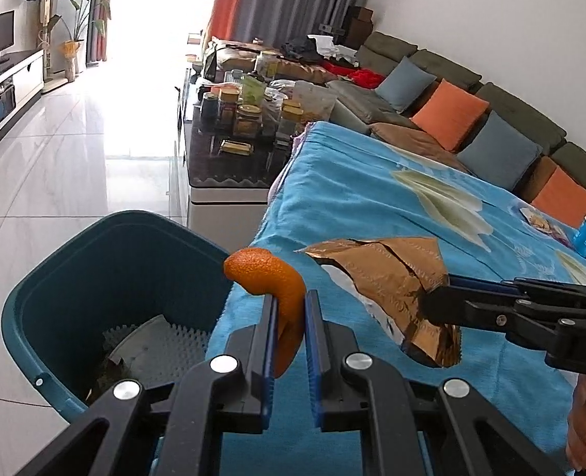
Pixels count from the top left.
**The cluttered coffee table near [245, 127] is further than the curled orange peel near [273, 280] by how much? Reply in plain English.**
Estimated 90.3 centimetres.

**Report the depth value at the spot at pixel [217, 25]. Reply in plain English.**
279.4 centimetres.

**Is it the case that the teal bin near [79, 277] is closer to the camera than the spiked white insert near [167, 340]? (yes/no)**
Yes

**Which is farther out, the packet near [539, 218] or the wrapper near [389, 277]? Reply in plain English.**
The packet is the more distant one.

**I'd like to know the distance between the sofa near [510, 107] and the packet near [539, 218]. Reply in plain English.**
They're about 160.1 centimetres apart.

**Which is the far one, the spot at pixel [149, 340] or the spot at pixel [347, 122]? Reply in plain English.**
I think the spot at pixel [347, 122].

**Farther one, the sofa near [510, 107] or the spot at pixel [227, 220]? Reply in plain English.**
The sofa near [510, 107], it's more distant.

